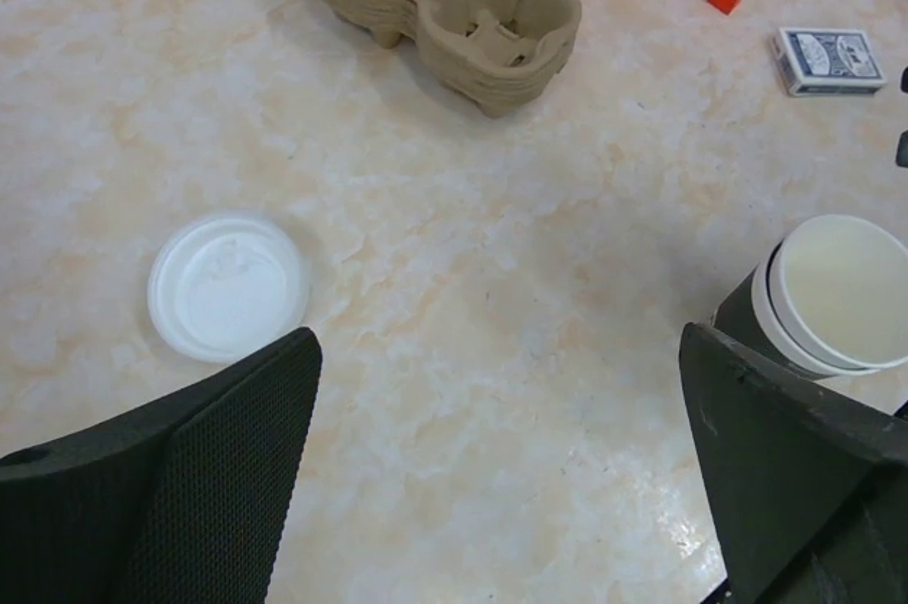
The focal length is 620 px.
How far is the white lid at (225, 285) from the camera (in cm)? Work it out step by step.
Real size ≈ 9.3 cm
Edges: (156, 326), (294, 246)
Apparent size = sqrt((294 - 156)^2 + (326 - 246)^2) = 160 px
Distance from the camera = focal length * real size / apparent size = 620 * 9.3 / 160 = 36.0 cm
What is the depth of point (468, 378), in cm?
40.8
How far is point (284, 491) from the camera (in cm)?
12.4
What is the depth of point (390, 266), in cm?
43.2
